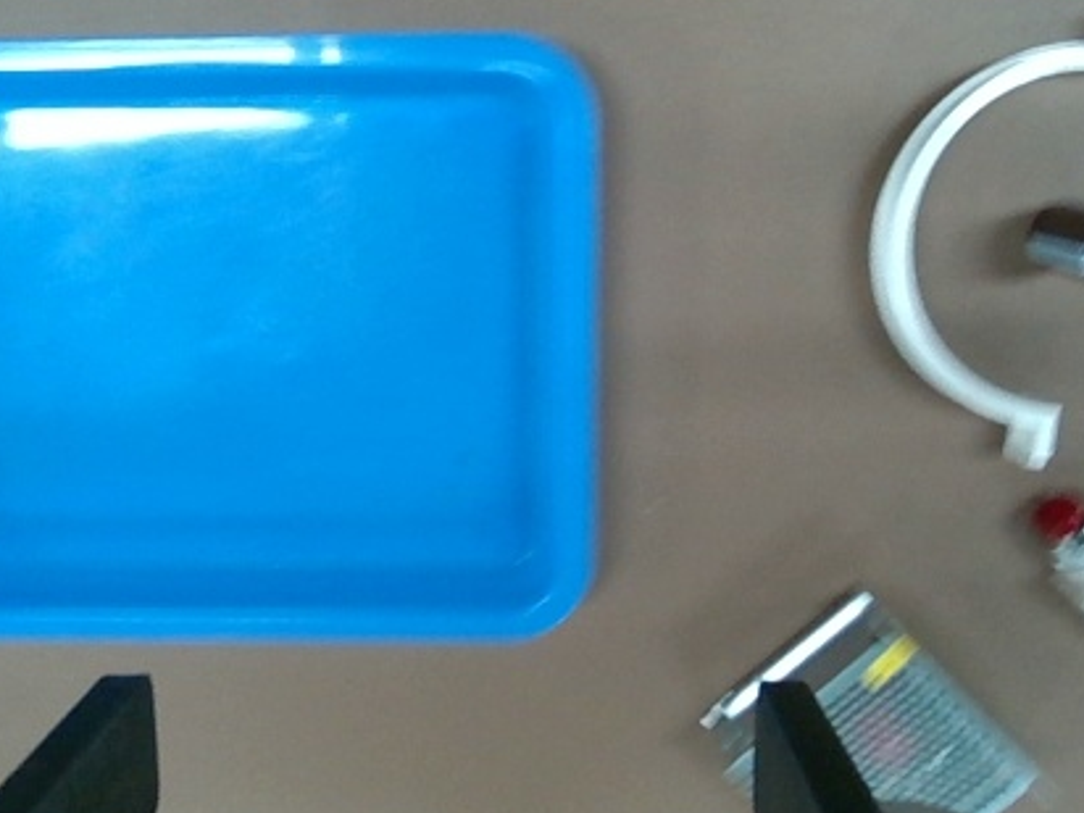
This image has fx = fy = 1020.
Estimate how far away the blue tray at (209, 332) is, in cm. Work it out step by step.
Real size ~ 26.4 cm
Edge pixels: (190, 40), (190, 638)
Apparent size = 638 - 40 = 598 px
Distance = focal length * real size / apparent size = 1020 * 26.4 / 598 = 45.0 cm
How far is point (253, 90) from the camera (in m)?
0.431
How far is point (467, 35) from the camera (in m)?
0.403
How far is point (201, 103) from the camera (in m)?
0.437
